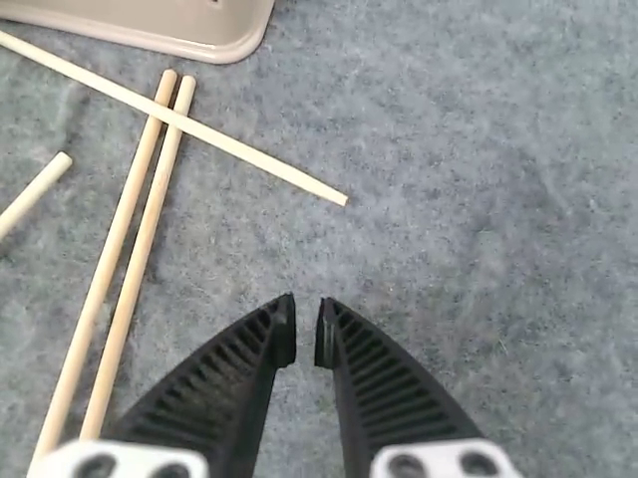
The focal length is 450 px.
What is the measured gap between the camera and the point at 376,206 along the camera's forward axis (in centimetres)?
17.6

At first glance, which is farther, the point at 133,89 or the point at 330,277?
the point at 133,89

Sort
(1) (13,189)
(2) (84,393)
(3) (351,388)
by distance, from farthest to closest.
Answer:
(1) (13,189) → (2) (84,393) → (3) (351,388)

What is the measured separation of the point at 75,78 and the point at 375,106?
0.126 m

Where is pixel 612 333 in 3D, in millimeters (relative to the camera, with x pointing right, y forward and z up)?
(102, 162, -33)

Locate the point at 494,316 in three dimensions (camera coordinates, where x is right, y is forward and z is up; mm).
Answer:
(60, 163, -27)

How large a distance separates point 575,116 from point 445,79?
0.188 ft

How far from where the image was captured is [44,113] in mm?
183

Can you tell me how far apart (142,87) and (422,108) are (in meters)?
0.118

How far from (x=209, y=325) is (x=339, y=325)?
6.0 cm

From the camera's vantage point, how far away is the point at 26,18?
0.192 m

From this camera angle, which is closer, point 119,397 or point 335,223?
point 119,397

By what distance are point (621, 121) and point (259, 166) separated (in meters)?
0.154

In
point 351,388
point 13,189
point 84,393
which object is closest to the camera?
point 351,388

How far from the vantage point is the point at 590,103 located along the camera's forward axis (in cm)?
19.5

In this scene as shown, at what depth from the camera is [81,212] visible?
169 mm

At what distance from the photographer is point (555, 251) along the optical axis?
17.2 centimetres

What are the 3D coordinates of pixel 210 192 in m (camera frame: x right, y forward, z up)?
(-0.046, 0.175, 0.019)

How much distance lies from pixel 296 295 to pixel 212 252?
35mm

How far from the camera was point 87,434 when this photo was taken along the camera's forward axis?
0.142 m

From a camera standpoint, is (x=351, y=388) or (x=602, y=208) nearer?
(x=351, y=388)

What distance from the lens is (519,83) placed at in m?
0.197

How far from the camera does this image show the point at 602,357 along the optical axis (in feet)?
0.523
